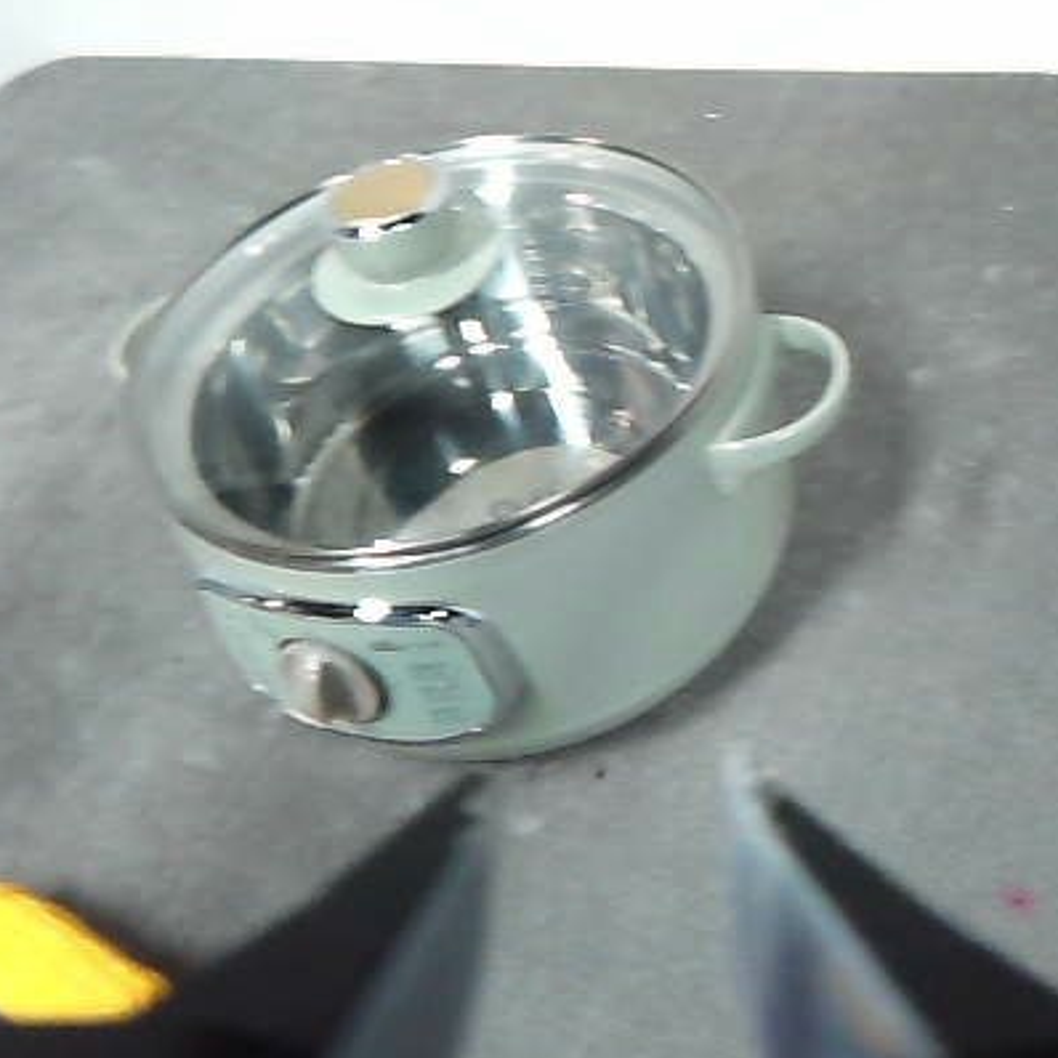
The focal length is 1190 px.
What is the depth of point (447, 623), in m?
0.387
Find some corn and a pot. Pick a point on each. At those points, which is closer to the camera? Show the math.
Corn: at (35, 955), depth ≈ 43.1 cm
Pot: at (532, 599), depth ≈ 38.9 cm
Comparison: 38.9 < 43.1
Closer: pot
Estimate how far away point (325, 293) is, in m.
0.416
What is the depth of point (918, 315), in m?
0.599
